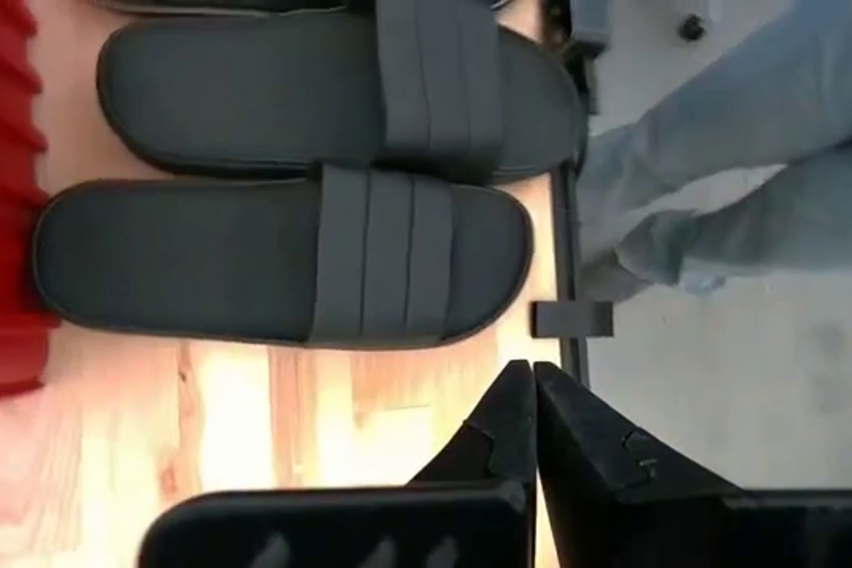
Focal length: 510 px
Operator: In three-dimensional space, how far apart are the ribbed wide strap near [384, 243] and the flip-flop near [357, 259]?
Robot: 1.6 centimeters
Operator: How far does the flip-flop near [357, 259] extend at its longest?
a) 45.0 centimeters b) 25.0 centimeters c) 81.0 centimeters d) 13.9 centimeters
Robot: b
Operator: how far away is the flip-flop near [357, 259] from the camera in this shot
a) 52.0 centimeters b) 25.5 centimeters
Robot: b
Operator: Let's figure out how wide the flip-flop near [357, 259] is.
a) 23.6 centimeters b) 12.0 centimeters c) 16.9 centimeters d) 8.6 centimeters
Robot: d
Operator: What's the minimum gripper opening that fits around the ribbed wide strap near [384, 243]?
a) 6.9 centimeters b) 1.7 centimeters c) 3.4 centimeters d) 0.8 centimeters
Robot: a
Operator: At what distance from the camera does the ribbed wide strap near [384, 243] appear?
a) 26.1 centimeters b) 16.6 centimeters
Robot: a
